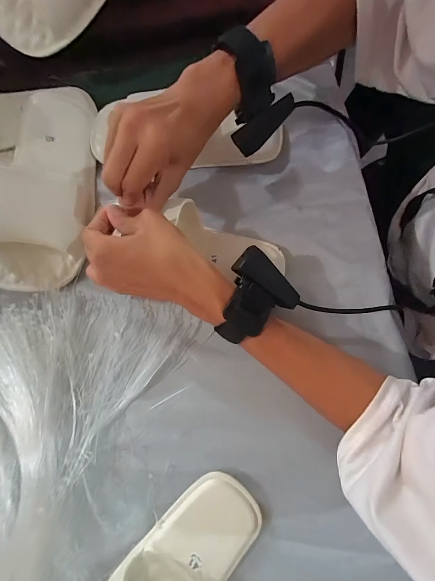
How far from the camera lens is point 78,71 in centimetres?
41.4

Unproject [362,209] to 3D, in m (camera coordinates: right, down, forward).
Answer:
(0.177, -0.097, 0.351)

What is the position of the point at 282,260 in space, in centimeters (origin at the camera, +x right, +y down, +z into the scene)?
(7.3, -3.2, 32.0)

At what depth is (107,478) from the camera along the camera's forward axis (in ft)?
0.881

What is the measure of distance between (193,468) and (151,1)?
527mm

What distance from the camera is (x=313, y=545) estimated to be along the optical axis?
0.253m

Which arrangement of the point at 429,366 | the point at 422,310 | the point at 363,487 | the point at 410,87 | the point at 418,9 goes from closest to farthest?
the point at 363,487
the point at 418,9
the point at 410,87
the point at 422,310
the point at 429,366

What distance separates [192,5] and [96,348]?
41.9cm

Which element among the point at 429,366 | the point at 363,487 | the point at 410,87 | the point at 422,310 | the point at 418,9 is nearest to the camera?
the point at 363,487

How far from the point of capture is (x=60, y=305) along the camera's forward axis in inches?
12.00

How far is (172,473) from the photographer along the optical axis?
0.272 m

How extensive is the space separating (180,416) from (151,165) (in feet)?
0.821

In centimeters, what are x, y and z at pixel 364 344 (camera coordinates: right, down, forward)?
(16.4, 6.2, 30.6)

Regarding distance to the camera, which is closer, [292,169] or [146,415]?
[146,415]

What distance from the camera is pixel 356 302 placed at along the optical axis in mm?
311

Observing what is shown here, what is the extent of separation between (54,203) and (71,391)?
217 millimetres

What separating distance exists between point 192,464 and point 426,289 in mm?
427

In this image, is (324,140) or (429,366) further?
(429,366)

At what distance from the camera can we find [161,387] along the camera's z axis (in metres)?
0.300

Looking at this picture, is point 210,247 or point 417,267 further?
point 417,267

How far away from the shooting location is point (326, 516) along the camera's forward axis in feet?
0.845

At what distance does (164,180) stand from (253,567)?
392mm

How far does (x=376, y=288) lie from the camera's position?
1.038 feet
